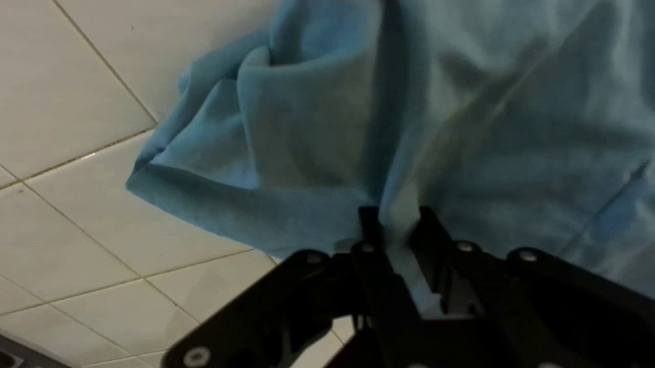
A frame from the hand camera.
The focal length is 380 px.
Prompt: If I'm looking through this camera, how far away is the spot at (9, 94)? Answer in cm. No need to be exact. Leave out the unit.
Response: 20

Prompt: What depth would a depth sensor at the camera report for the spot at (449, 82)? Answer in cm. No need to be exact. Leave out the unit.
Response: 13

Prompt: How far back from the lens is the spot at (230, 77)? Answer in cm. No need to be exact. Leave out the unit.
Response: 14

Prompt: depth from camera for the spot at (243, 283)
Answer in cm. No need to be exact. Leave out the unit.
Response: 31

